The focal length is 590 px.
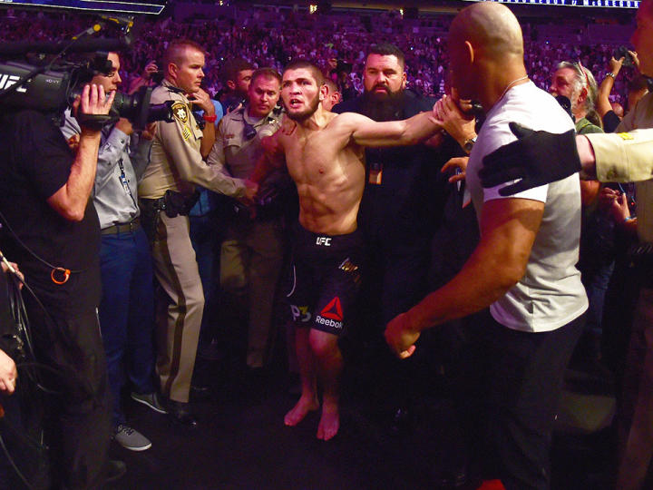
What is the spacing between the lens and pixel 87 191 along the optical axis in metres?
2.02

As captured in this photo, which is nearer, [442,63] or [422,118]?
[422,118]

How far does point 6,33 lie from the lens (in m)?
13.4

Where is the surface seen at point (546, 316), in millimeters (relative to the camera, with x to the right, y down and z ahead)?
(624, 202, 1695)

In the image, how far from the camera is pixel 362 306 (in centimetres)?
377

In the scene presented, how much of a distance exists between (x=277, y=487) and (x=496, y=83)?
1.88 meters

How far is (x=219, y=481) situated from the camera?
258 centimetres

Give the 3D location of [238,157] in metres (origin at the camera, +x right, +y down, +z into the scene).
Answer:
(-0.55, -0.54, 3.63)

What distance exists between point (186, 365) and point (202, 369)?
0.64 metres

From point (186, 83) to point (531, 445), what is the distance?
2.63 metres

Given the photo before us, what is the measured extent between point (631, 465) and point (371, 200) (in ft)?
6.00

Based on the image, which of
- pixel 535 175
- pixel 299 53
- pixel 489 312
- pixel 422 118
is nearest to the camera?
pixel 535 175

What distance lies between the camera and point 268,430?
3.05 m

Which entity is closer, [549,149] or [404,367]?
[549,149]

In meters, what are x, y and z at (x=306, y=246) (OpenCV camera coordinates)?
(-0.11, 0.01, 3.14)

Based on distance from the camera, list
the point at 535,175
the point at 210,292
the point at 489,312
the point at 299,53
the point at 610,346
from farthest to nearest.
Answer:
the point at 299,53 → the point at 210,292 → the point at 610,346 → the point at 489,312 → the point at 535,175

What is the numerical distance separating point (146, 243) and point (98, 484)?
3.74 feet

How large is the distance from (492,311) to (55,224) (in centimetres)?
153

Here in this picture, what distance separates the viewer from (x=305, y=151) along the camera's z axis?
10.3ft

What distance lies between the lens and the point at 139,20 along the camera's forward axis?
7.61 ft

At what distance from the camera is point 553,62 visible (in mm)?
17909

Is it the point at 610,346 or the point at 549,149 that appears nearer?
the point at 549,149

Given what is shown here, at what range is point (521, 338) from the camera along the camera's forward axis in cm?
171
